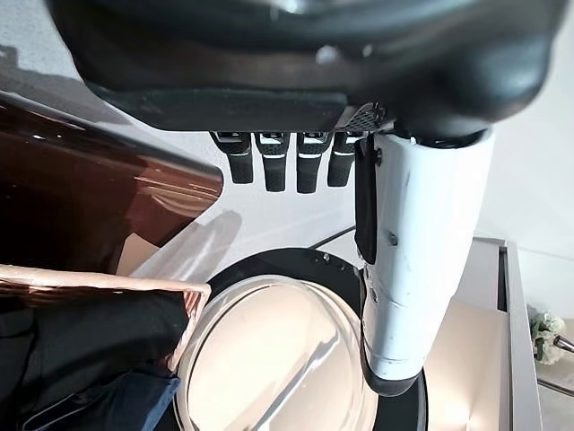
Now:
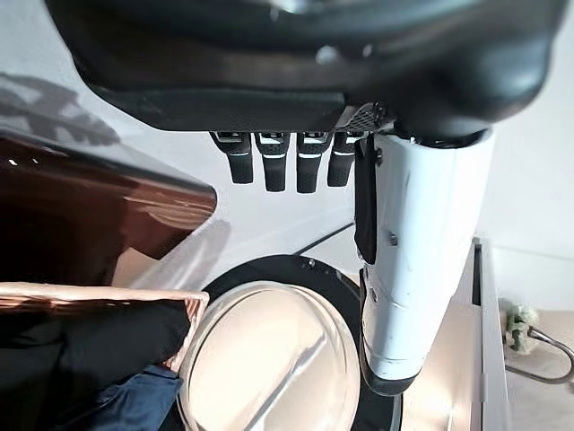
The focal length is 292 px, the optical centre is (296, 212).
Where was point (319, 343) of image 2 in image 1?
[332, 345]
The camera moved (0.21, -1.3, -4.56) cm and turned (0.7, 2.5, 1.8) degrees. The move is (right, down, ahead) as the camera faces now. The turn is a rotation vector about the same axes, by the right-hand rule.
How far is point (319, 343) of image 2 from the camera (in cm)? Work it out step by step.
Same point in image 1: (332, 345)
Lens distortion: small
Without the rotation = (332, 345) rotated by (-0.7, -2.5, -1.8) degrees = (324, 348)
Shift in x = 324 - 319 = 5 px, too small to triangulate
Depth ≈ 45.2 cm
